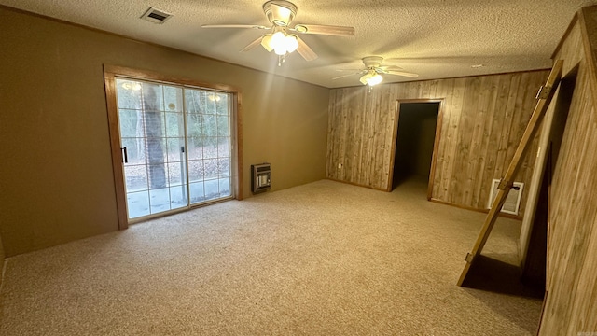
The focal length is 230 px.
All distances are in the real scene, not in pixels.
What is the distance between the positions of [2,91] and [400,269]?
4.11 meters

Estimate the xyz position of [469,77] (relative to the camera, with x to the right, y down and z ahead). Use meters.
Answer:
(2.93, -1.56, 4.02)

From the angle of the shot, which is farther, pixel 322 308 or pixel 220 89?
pixel 220 89

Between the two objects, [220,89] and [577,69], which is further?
[220,89]

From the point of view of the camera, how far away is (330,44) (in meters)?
2.70

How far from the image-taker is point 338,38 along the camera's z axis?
8.25 ft

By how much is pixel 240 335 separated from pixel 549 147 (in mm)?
3113

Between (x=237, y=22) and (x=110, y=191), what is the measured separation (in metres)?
2.48

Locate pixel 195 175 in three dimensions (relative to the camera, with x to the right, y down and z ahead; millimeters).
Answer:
(-1682, 129, 3828)

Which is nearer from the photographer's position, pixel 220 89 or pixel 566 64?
pixel 566 64

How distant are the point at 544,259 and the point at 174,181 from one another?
4.40m

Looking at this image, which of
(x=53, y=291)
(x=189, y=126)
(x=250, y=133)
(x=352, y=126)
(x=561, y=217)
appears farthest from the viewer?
(x=352, y=126)

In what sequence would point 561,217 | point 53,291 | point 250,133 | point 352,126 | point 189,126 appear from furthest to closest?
point 352,126 > point 250,133 > point 189,126 > point 53,291 > point 561,217

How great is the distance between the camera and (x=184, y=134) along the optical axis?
3.55m

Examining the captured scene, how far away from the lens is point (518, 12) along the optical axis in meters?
1.85

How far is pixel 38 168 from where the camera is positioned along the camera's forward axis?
2.38 metres

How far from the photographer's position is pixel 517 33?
7.28 ft

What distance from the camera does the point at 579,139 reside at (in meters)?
1.42

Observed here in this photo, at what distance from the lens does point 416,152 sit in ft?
24.6

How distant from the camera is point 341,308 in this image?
5.95 ft

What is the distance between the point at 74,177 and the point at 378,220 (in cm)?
388

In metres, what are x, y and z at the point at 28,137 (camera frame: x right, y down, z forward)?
(-2.66, -0.30, 2.31)

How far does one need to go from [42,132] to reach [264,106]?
116 inches
